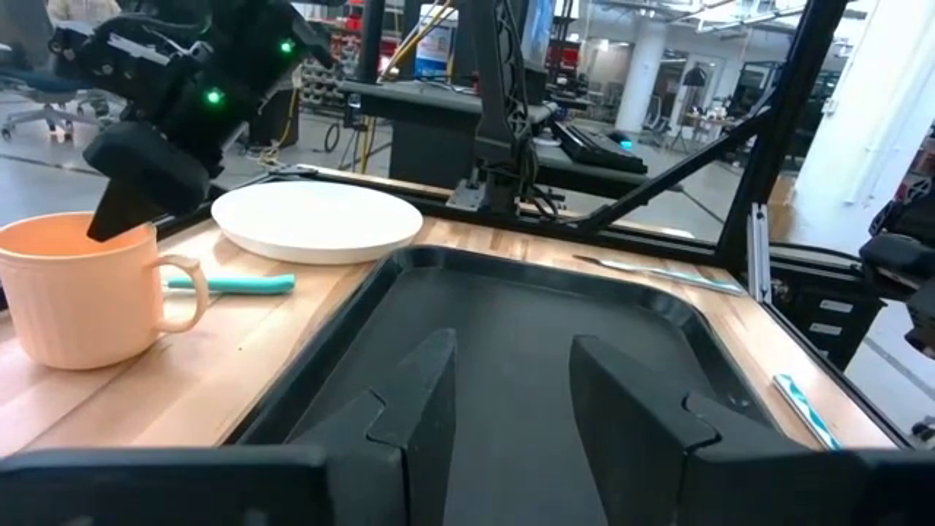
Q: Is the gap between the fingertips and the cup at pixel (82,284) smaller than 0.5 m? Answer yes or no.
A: yes
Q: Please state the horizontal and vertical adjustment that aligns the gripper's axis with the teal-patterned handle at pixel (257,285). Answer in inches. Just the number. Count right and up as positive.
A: -8.6, -4.6
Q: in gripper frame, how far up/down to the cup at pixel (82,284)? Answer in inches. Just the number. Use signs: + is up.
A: -2.2
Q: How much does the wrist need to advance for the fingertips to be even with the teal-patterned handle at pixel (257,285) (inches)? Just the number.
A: 12.9
